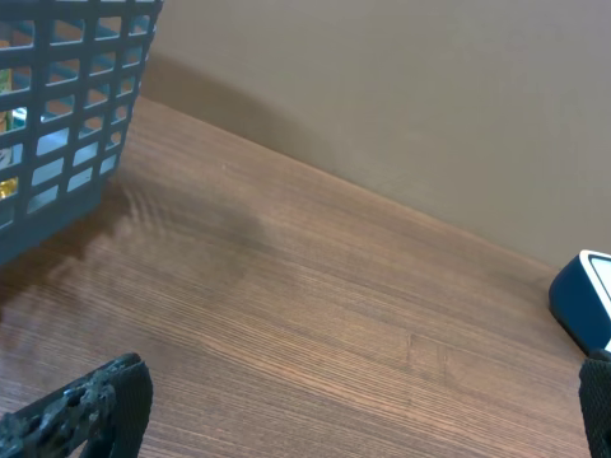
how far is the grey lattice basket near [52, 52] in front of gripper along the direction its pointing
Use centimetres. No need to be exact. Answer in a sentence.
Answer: The along-axis distance from the fingertips to the grey lattice basket works out to 16 cm.
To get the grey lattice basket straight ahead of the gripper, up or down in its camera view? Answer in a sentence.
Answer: Going by the hand-eye camera, the hand must shift toward the grey lattice basket up.
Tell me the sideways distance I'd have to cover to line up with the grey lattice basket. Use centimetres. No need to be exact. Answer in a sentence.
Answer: The TCP must translate sideways to align with the grey lattice basket, by 16 cm to the left.
